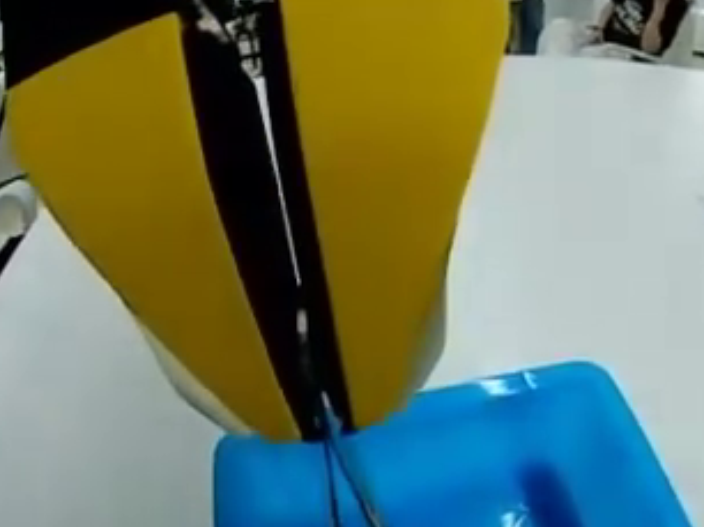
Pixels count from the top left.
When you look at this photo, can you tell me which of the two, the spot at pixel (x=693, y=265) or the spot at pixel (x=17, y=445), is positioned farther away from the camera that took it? The spot at pixel (x=693, y=265).
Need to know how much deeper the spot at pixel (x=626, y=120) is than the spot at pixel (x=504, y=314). 0.219 meters.
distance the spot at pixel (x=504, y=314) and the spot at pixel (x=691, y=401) 0.103 meters.
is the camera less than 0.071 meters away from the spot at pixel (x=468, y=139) Yes.
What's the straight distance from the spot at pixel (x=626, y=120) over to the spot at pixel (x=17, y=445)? 0.589 meters.
